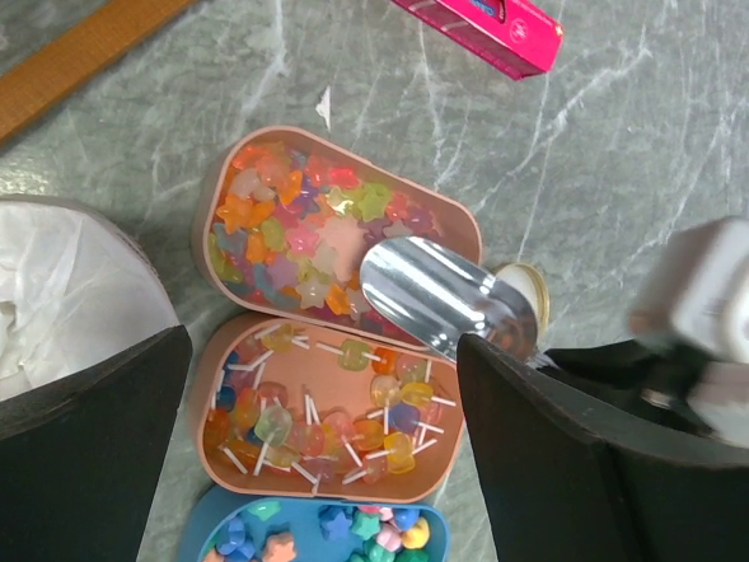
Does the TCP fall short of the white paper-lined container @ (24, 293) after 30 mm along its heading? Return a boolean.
False
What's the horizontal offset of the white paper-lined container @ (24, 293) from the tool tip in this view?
Left 0.096 m.
